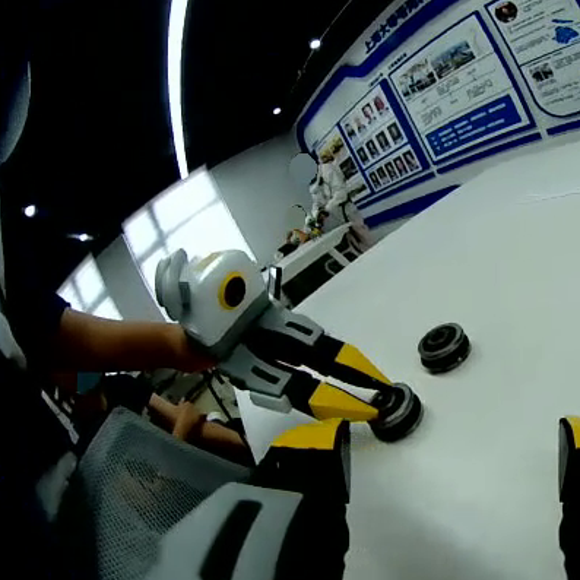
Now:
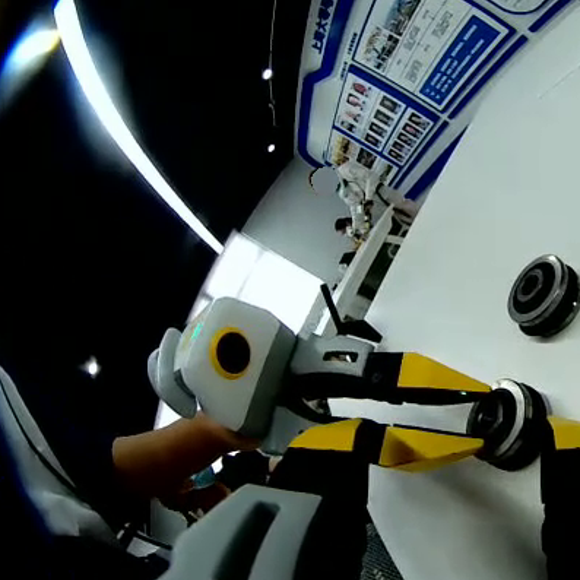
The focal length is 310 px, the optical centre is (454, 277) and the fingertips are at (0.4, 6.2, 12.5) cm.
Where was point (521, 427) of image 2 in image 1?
[402, 413]
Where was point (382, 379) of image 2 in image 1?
[323, 352]
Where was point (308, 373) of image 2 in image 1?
[271, 329]
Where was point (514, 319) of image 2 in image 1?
[420, 352]
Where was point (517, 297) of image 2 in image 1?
[427, 340]
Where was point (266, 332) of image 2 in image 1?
[257, 287]
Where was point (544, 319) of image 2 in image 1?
[437, 358]
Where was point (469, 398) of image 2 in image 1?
[375, 385]
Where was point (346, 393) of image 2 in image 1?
[293, 352]
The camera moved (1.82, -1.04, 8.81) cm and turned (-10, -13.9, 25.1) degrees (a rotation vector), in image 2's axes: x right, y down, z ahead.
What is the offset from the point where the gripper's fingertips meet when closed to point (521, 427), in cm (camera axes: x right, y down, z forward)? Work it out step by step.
Match in image 1: (402, 413)
Lens distortion: noticeable, but triangulation still works here
Without the rotation = (402, 413) rotated by (10, 13.9, -25.1) degrees = (525, 348)
Disparity in y = 348 - 427 = -79 px
Pixels from centre = 348 - 277 = 71 px
Depth = (focal length * move down - pixels from centre * move ahead) / disparity = (310 * (-1.04) - 71 * 8.81) / (-79) = (-322.4 - 625.51) / (-79) = -947.91 / (-79) = 12.0 cm
Right of the camera ~ 2.9 cm
Down from the camera ~ 6.5 cm
Offset = (right, down, depth) - fingertips = (2.9, 6.5, 12.0) - (0.4, 6.2, 12.5) = (2.5, 0.3, -0.5) cm
Between the fingers? maybe
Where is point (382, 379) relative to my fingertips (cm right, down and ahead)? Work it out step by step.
Match in image 1: (323, 352)
Lens distortion: too large to triangulate
Depth ~ 15.1 cm
Right of the camera ~ -3.7 cm
Down from the camera ~ 5.3 cm
Offset = (right, down, depth) - fingertips = (-3.7, 5.3, 15.1) - (0.4, 6.2, 12.5) = (-4.1, -0.9, 2.6) cm
Between the fingers? no
